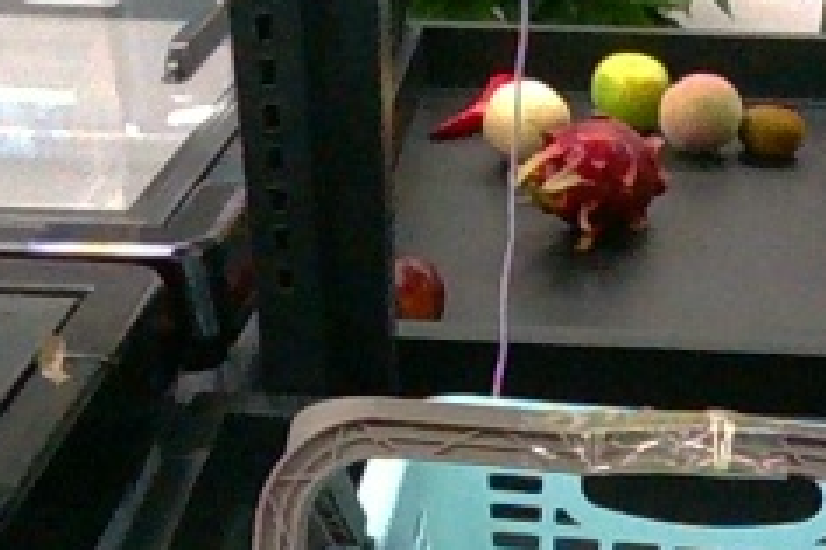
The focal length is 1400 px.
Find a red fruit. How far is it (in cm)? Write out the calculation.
Pixel: (596, 173)
Edge pixels: (557, 132), (646, 221)
Size in pixels = √((646 - 557)² + (221 - 132)²) = 126 px
True size ≈ 11.4 cm
Distance from the camera = focal length · true size / size in pixels = 1400 · 11.4 / 126 = 126.7 cm
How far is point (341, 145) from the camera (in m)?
0.88
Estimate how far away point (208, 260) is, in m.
0.92
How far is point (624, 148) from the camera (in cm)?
125.4
